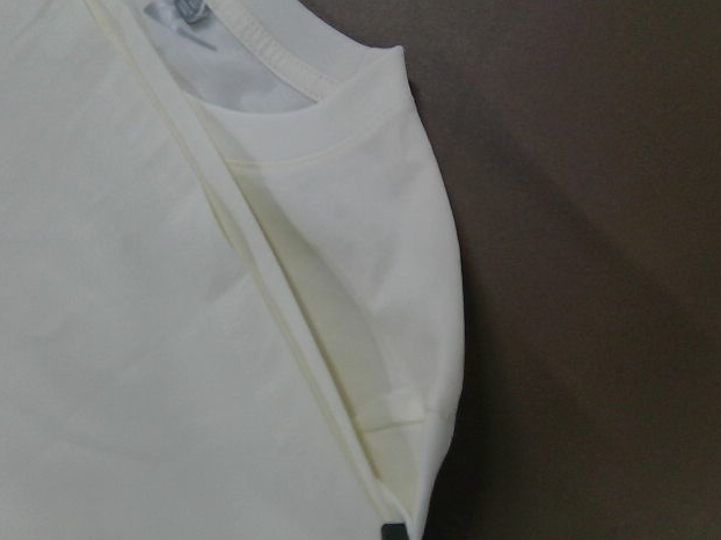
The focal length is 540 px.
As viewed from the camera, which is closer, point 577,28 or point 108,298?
point 577,28

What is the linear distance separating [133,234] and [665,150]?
8.36 inches

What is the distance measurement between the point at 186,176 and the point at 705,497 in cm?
22.8

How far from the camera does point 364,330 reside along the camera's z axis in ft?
0.681

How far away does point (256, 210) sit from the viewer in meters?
0.218

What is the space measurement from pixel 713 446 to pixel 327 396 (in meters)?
0.136

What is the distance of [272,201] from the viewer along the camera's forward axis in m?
0.216

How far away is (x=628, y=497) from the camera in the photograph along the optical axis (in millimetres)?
186

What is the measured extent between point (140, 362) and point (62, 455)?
0.186 ft

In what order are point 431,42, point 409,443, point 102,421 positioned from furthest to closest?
1. point 102,421
2. point 431,42
3. point 409,443

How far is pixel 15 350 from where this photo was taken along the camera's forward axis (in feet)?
0.799

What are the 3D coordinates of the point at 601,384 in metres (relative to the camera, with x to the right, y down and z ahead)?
(0.085, 0.041, 0.190)

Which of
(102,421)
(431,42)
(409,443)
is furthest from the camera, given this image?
(102,421)

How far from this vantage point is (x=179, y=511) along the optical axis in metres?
0.222

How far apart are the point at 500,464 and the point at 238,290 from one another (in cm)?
12.2

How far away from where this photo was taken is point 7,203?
24.6 cm

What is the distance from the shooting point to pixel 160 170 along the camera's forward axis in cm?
22.9

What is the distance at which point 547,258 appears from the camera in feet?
0.643

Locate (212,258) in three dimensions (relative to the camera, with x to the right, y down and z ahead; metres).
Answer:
(-0.061, -0.005, 0.223)

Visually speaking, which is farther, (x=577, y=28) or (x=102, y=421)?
(x=102, y=421)

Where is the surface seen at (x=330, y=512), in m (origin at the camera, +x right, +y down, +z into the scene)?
(-0.011, 0.092, 0.204)

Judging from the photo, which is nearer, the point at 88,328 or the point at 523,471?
the point at 523,471

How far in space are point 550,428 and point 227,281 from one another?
13.7 centimetres
